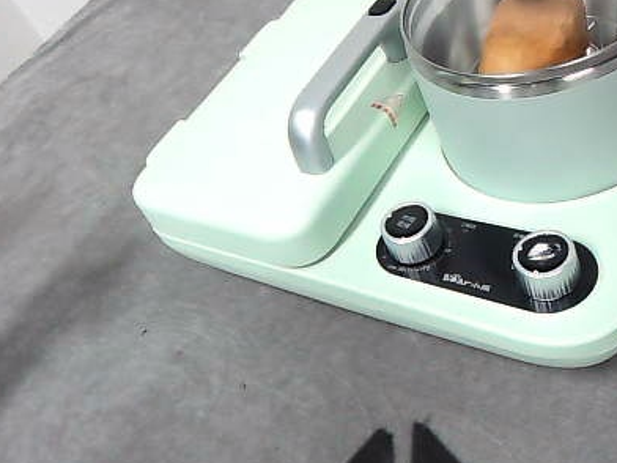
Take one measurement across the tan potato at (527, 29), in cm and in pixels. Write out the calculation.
Actual size ≈ 5.5 cm
Opposite edges: (486, 40), (585, 15)
Size in the image = √((585 - 486)² + (40 - 15)²) = 102 px
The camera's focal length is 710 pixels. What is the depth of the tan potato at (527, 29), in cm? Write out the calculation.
Distance from the camera = focal length · actual size / size in the image = 710 · 5.5 / 102 = 38.3 cm
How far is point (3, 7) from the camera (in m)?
1.51
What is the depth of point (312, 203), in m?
0.43
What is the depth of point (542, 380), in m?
0.41
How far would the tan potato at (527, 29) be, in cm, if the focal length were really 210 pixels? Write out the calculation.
Distance from the camera = focal length · actual size / size in the image = 210 · 5.5 / 102 = 11.3 cm
